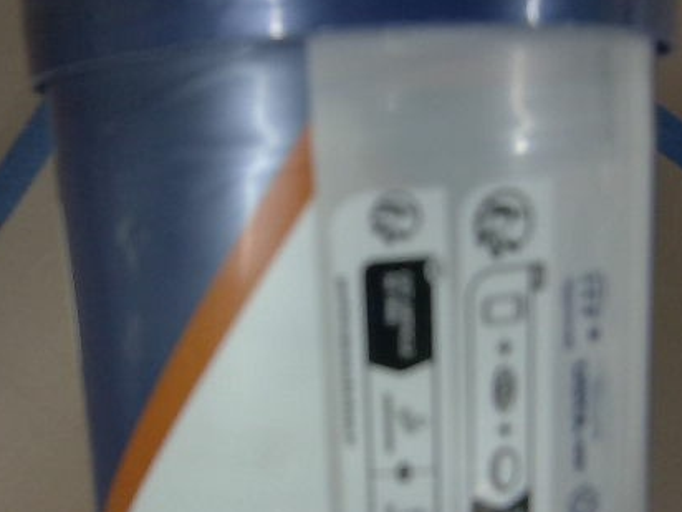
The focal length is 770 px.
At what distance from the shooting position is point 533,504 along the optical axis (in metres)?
0.085

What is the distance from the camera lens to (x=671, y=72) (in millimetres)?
223

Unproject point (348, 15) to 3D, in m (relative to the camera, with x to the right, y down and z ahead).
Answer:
(0.001, -0.024, 0.080)

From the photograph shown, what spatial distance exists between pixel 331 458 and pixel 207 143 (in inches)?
1.41

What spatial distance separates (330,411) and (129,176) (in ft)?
0.115

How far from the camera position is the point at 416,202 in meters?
0.079

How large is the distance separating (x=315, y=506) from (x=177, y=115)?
4.5 cm

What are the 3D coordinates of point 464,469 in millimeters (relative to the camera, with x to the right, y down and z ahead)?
(13, 23, 81)

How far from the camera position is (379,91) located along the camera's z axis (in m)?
0.080

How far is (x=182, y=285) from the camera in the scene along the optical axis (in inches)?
3.29

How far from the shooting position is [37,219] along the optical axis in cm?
21.1

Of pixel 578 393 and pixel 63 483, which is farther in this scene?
pixel 63 483

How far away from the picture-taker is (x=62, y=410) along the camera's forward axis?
8.41 inches

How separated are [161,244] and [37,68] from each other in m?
0.042

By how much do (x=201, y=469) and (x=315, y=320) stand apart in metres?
0.022

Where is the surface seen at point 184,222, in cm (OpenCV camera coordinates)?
(-1.7, -0.4, 8.4)

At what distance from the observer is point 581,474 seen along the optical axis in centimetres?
8.9

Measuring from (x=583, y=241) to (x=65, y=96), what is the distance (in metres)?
0.064

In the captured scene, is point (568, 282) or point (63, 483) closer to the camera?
point (568, 282)

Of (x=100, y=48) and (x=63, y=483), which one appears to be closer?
(x=100, y=48)

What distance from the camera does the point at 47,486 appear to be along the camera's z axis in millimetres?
214
